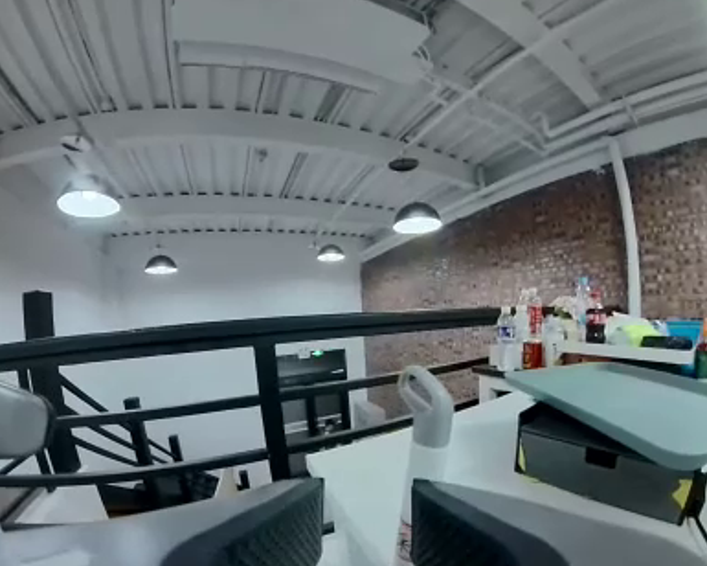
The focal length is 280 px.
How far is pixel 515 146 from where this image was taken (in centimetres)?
311.1

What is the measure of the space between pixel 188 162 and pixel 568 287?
454.6 centimetres

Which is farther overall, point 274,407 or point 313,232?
point 313,232

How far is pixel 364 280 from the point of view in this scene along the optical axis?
21.946ft

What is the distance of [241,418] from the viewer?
4633mm

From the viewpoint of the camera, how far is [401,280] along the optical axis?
209.27 inches

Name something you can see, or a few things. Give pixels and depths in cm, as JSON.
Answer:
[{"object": "handle", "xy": [417, 451], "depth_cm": 12.5}]

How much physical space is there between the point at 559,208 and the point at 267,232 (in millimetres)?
5182

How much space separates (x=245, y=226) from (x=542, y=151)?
5.085 metres

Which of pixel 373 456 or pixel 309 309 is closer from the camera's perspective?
pixel 373 456

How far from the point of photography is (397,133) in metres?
3.049

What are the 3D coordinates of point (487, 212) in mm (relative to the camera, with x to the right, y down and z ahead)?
(1792, -1014, 3580)

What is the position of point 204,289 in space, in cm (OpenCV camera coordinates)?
(-293.8, 4.3, 520.2)

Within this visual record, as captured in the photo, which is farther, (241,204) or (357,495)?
(241,204)

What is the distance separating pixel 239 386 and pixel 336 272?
3242 millimetres

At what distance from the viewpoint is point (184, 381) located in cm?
435.1

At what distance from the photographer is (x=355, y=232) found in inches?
257.14

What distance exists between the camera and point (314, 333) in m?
0.819
